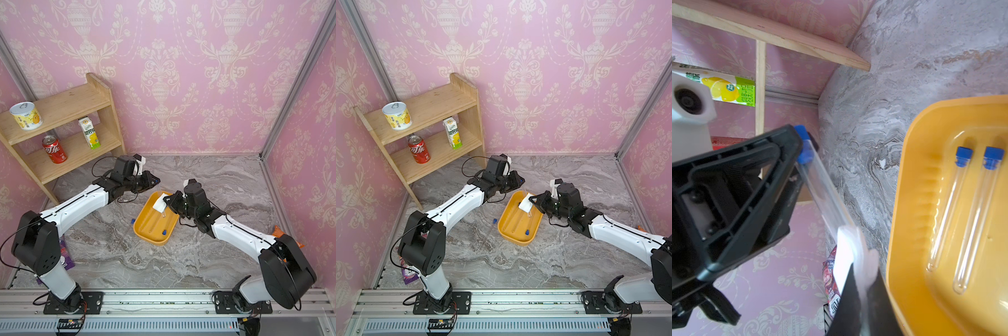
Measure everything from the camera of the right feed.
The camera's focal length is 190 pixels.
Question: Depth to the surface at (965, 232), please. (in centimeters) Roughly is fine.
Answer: 20

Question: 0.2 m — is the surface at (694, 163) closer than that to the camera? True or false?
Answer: True.

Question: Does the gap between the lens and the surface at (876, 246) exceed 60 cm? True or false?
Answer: False.

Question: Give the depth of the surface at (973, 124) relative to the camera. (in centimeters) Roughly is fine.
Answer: 19

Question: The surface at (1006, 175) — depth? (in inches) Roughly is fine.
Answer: 6

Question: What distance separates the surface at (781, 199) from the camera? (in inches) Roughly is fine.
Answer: 6

